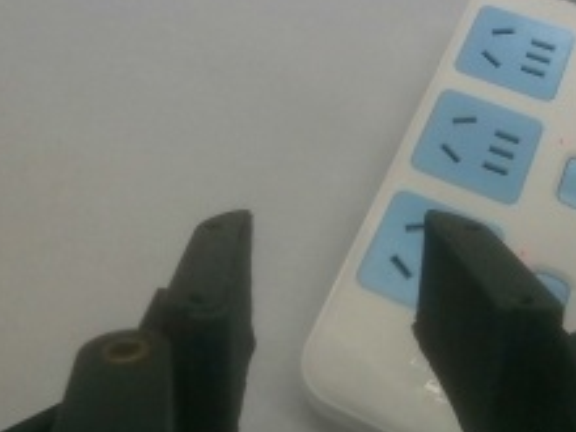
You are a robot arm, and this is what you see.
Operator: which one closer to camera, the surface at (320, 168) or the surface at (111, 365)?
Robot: I'd say the surface at (111, 365).
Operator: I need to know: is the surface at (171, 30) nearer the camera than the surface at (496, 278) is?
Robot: no
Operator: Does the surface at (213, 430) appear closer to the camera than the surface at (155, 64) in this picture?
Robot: yes
